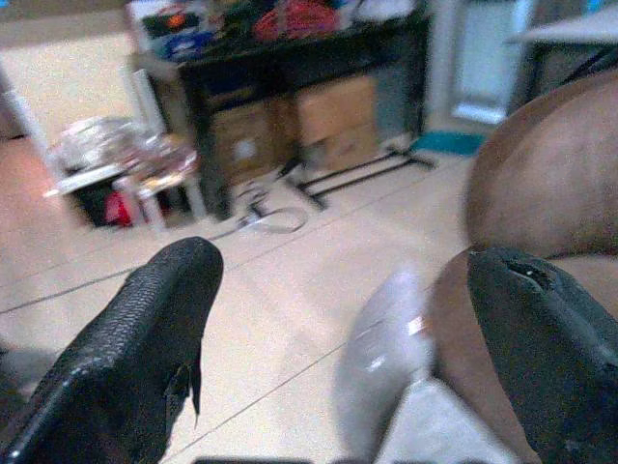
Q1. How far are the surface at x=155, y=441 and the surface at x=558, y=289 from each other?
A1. Approx. 78 millimeters

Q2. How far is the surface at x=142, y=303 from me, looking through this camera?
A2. Approx. 68 millimeters

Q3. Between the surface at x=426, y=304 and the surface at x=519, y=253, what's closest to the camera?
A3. The surface at x=519, y=253

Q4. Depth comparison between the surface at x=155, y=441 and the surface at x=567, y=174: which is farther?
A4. The surface at x=567, y=174

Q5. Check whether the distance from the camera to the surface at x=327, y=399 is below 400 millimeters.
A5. Nope

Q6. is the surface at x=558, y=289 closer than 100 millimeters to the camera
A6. Yep

